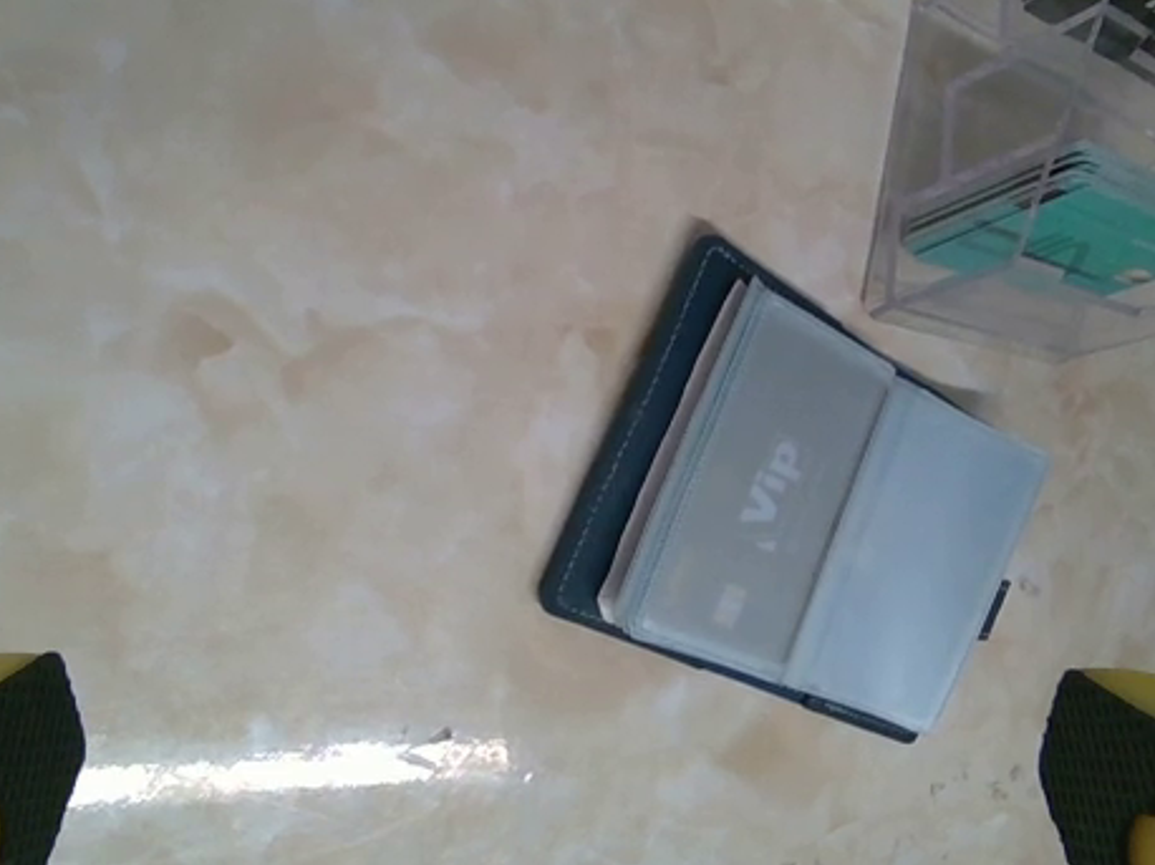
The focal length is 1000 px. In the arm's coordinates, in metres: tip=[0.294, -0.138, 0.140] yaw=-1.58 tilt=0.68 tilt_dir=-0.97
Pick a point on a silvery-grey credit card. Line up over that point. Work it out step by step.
Silvery-grey credit card: pixel (717, 581)
Going straight down, the gripper lands at: (211, 472)
Offset right in the picture ~ 0.124 m
Offset up in the picture ~ -0.041 m
Picture right, in the arm's axes = (cos(yaw), sin(yaw)) = (cos(-1.58), sin(-1.58)) = (-0.009, -1.000)
Picture up, in the arm's axes = (-sin(yaw), cos(yaw)) = (1.000, -0.009)
Move = offset right * picture right + offset up * picture up = 0.124 * (-0.009, -1.000) + (-0.041) * (1.000, -0.009) = (-0.042, -0.124) m
New position = tip + move = (0.294, -0.138) + (-0.042, -0.124) = (0.252, -0.262) m
Distance to move = sqrt((-0.042)**2 + (-0.124)**2) = 0.131 m
Lined up already (within 0.02 m)? 0.131 >= 0.02, so no
